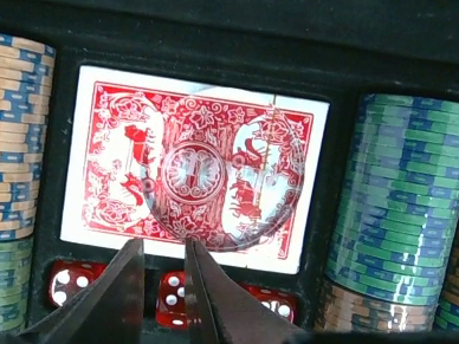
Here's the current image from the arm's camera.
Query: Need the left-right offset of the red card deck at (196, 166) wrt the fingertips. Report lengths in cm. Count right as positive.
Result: 1.2
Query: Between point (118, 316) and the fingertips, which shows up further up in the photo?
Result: The fingertips
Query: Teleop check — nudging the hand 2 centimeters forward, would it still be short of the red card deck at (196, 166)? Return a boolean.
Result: True
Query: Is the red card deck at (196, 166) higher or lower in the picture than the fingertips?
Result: Higher
